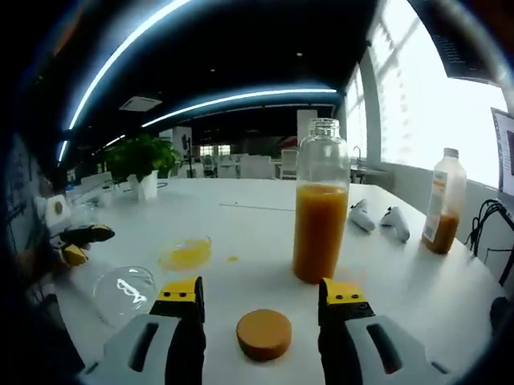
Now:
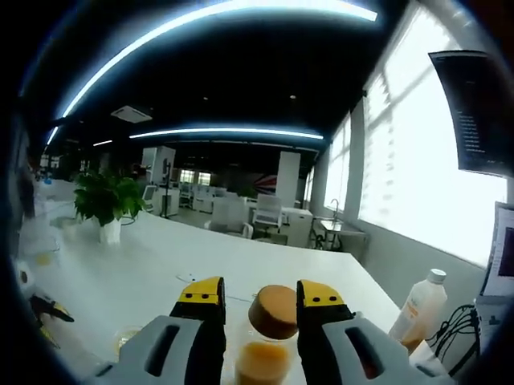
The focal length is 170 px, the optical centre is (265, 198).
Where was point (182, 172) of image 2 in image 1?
[201, 148]
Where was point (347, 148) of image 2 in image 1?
[361, 98]
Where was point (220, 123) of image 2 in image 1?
[231, 92]
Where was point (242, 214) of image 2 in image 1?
[268, 171]
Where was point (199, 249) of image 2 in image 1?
[235, 189]
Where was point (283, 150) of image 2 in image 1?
[299, 109]
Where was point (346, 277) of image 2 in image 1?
[377, 197]
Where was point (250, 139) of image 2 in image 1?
[263, 103]
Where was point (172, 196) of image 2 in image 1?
[196, 169]
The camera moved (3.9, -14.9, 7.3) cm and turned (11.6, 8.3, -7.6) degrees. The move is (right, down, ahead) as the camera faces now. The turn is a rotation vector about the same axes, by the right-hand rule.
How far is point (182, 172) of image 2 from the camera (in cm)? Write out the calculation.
Match in image 1: (201, 148)
Lens distortion: too large to triangulate
Depth ~ 500.5 cm
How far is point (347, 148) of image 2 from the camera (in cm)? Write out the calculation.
Match in image 1: (361, 98)
Lens distortion: too large to triangulate
Depth ~ 275.7 cm
